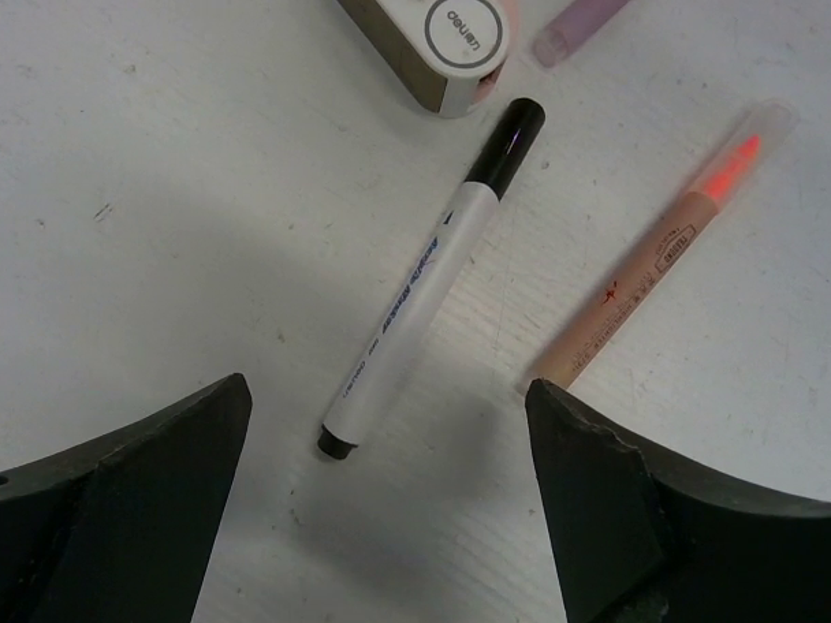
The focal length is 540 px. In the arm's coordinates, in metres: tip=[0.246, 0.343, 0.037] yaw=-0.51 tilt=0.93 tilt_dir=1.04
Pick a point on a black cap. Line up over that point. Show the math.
Black cap: pixel (500, 157)
Going straight down, the gripper lands at: (387, 389)
Gap right in the picture ≈ 0.033 m
Gap up in the picture ≈ 0.071 m
Picture right, in the arm's axes = (cos(yaw), sin(yaw)) = (cos(-0.51), sin(-0.51)) = (0.873, -0.488)
Picture up, in the arm's axes = (-sin(yaw), cos(yaw)) = (0.488, 0.873)
Move = gap right × picture right + gap up × picture up = 0.033 × (0.873, -0.488) + 0.071 × (0.488, 0.873) = (0.063, 0.046) m
Goal = tip + move = (0.246, 0.343) + (0.063, 0.046) = (0.309, 0.389) m
Distance to move = √(0.063² + 0.046²) = 0.078 m
Lined up before moving (within 0.02 m)? 0.078 ≥ 0.02, so no
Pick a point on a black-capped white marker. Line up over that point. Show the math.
Black-capped white marker: pixel (364, 396)
Going straight down, the gripper lands at: (387, 389)
Gap right in the picture ≈ -0.007 m
Gap up in the picture ≈ -0.002 m
Picture right, in the arm's axes = (cos(yaw), sin(yaw)) = (cos(-0.51), sin(-0.51)) = (0.873, -0.488)
Picture up, in the arm's axes = (-sin(yaw), cos(yaw)) = (0.488, 0.873)
Move = gap right × picture right + gap up × picture up = -0.007 × (0.873, -0.488) + (-0.002) × (0.488, 0.873) = (-0.007, 0.002) m
Goal = tip + move = (0.246, 0.343) + (-0.007, 0.002) = (0.239, 0.345) m
Distance to move = √((-0.007)² + 0.002²) = 0.007 m
Lined up before moving (within 0.02 m)? 0.007 < 0.02, so yes
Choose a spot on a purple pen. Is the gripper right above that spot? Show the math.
Purple pen: pixel (580, 21)
Going straight down, the gripper lands at: (387, 389)
Gap right in the picture ≈ 0.058 m
Gap up in the picture ≈ 0.114 m
Picture right, in the arm's axes = (cos(yaw), sin(yaw)) = (cos(-0.51), sin(-0.51)) = (0.873, -0.488)
Picture up, in the arm's axes = (-sin(yaw), cos(yaw)) = (0.488, 0.873)
Move = gap right × picture right + gap up × picture up = 0.058 × (0.873, -0.488) + 0.114 × (0.488, 0.873) = (0.106, 0.071) m
Goal = tip + move = (0.246, 0.343) + (0.106, 0.071) = (0.352, 0.414) m
Distance to move = √(0.106² + 0.071²) = 0.128 m
Lined up (within 0.02 m)? 0.128 ≥ 0.02, so no
